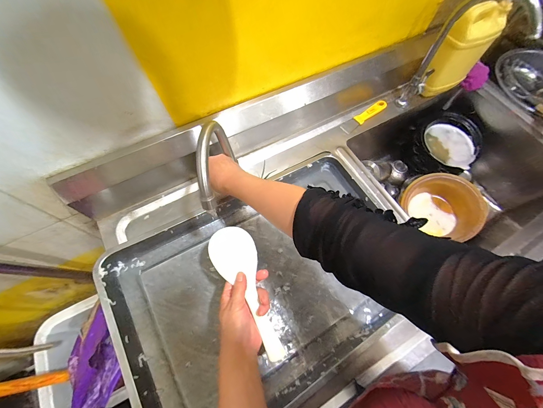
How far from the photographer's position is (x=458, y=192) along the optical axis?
706 millimetres

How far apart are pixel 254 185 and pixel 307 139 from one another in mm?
357

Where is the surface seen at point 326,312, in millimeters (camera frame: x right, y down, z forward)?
(114, 222, 493)

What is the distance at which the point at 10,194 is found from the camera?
418 millimetres

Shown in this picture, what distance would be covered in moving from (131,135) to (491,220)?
1.165m

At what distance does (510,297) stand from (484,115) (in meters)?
0.919

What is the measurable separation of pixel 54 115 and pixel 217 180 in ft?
0.836

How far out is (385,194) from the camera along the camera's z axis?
1.935ft

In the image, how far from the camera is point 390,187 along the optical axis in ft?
2.940

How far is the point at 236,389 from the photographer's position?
0.309 metres

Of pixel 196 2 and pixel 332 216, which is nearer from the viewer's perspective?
pixel 332 216

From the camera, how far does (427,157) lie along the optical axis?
80.0cm

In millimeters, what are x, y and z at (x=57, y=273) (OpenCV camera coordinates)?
(-536, 175, 602)

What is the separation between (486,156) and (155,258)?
114.5 cm

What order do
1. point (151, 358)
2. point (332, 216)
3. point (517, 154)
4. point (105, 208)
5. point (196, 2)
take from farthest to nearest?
point (517, 154)
point (105, 208)
point (151, 358)
point (196, 2)
point (332, 216)

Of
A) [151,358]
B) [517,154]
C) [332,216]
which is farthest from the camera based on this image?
[517,154]

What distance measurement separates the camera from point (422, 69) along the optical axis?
2.086 ft

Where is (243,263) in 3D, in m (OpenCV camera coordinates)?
(-0.048, 0.103, 0.414)

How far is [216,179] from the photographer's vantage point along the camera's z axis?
0.432 meters

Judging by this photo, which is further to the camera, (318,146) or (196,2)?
(318,146)

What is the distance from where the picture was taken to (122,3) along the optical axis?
297mm

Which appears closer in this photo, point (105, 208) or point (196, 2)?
point (196, 2)

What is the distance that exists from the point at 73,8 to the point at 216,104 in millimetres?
244
